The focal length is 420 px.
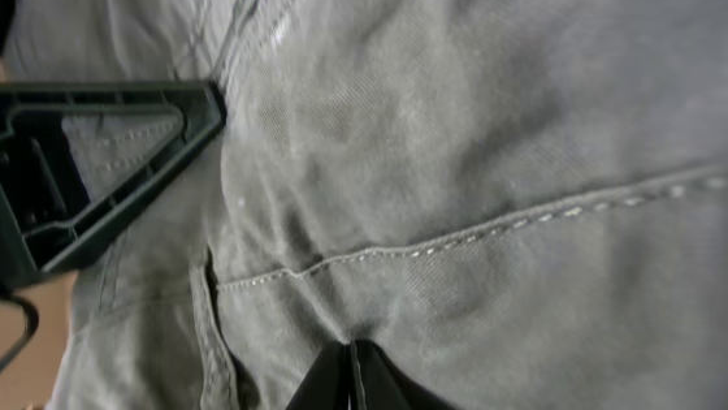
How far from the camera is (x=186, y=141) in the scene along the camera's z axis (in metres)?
0.136

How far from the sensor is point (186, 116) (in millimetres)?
134

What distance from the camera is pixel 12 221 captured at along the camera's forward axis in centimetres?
12.4

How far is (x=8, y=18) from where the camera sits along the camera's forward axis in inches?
6.42

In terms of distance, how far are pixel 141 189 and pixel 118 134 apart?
0.099ft

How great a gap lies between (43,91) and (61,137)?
23mm

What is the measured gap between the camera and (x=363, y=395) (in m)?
0.067

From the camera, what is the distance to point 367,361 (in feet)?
0.259

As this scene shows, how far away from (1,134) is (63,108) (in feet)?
0.065

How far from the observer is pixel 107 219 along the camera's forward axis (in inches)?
5.07

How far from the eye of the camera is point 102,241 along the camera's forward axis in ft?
0.452

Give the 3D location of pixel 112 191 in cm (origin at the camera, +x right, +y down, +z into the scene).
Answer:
(-7.9, -0.4, 12.9)

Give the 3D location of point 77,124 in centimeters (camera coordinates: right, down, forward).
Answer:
(-10.4, -2.9, 14.9)

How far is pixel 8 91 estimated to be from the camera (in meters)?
0.125

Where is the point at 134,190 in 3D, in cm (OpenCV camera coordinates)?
(-7.3, -0.5, 13.2)
